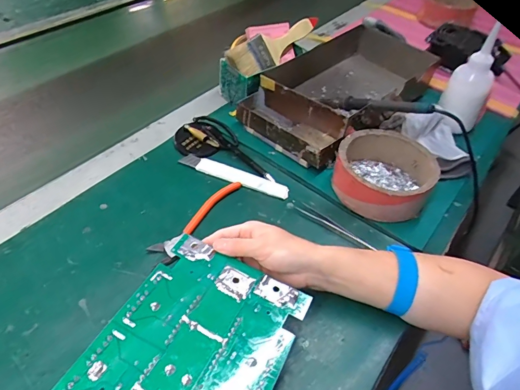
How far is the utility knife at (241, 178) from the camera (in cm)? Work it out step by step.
Opposite edges: (180, 158), (288, 194)
Physical size across the line of sight: about 15.2 cm
Size in the image = sqrt((288 - 180)^2 + (194 - 158)^2) = 114 px
Focal length: about 380 px
Distance from the camera = focal length * physical size / size in the image = 380 * 15.2 / 114 = 50.7 cm
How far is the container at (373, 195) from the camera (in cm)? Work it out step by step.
Opposite edges: (331, 177), (440, 176)
Physical size across the line of sight: about 14.2 cm
Size in the image = sqrt((440 - 331)^2 + (177 - 176)^2) = 109 px
Distance from the camera = focal length * physical size / size in the image = 380 * 14.2 / 109 = 49.5 cm
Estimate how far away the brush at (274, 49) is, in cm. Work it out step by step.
Opposite edges: (225, 57), (317, 18)
Physical size across the line of sight: about 16.5 cm
Size in the image = sqrt((317 - 225)^2 + (57 - 18)^2) = 100 px
Distance from the camera = focal length * physical size / size in the image = 380 * 16.5 / 100 = 62.7 cm
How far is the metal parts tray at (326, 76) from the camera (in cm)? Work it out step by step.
Opposite edges: (265, 142), (402, 41)
Physical size across the line of sight: about 28.3 cm
Size in the image = sqrt((402 - 265)^2 + (142 - 41)^2) = 170 px
Distance from the camera = focal length * physical size / size in the image = 380 * 28.3 / 170 = 63.3 cm
